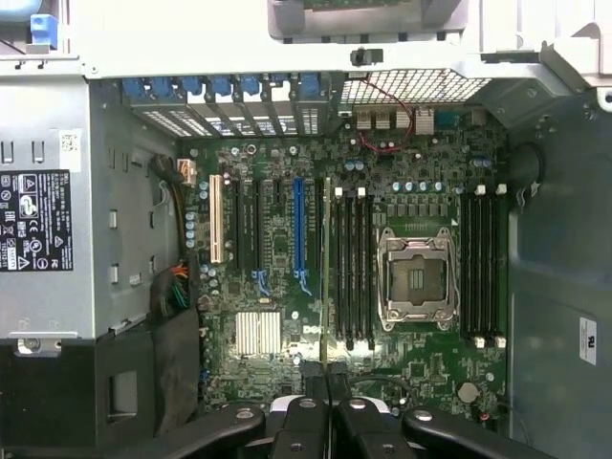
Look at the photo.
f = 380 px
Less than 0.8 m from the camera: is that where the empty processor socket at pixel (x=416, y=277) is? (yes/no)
yes

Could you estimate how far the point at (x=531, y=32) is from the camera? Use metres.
~0.385 m

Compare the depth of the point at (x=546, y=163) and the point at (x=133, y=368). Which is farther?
the point at (x=546, y=163)

